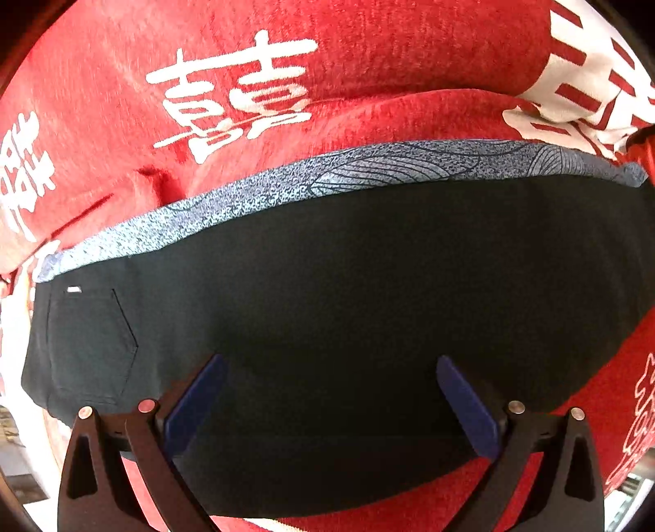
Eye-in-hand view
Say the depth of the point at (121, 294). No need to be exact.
The distance from the camera to the point at (121, 294) is 15 centimeters.

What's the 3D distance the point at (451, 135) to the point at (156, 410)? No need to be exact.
The distance of the point at (451, 135) from the point at (156, 410) is about 24 centimeters.

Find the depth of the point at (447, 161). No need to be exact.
From the viewpoint of this photo, the point at (447, 161) is 13 centimeters away.

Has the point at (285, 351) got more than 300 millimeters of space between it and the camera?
No

